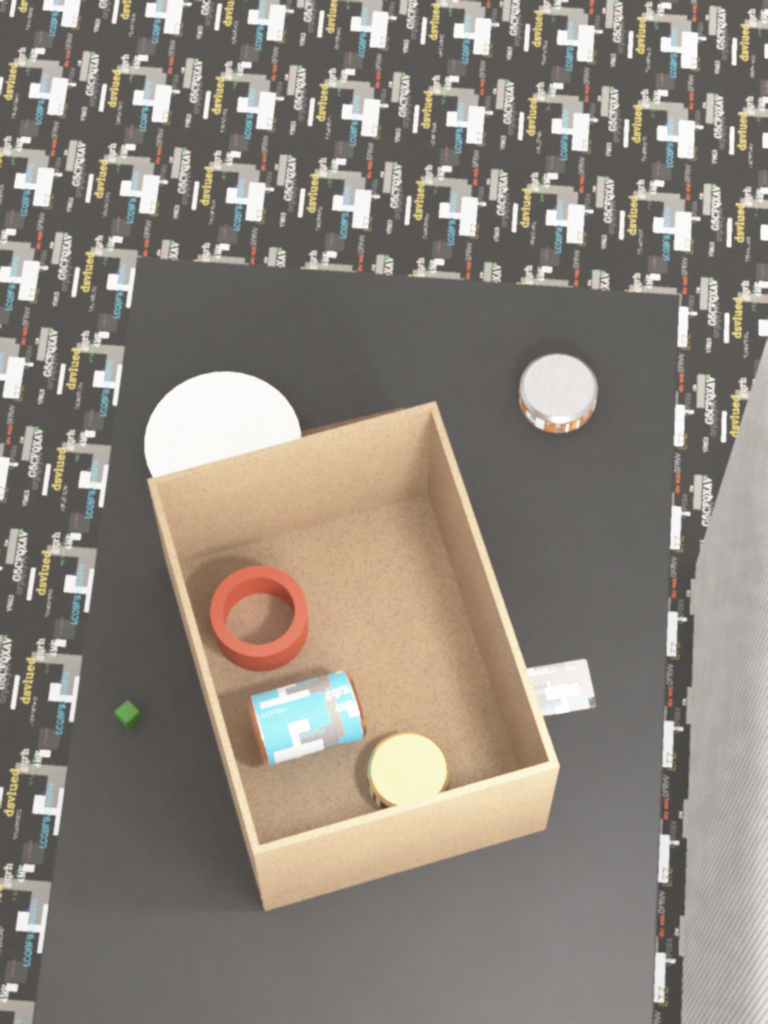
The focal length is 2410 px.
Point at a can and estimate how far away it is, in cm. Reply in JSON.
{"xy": [558, 392], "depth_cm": 264.5}
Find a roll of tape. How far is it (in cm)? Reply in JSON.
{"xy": [259, 585], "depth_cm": 256.5}
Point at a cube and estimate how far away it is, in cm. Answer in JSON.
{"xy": [128, 714], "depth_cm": 251.7}
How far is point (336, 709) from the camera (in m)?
2.460
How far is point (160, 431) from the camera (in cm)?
265.1
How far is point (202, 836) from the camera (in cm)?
248.5
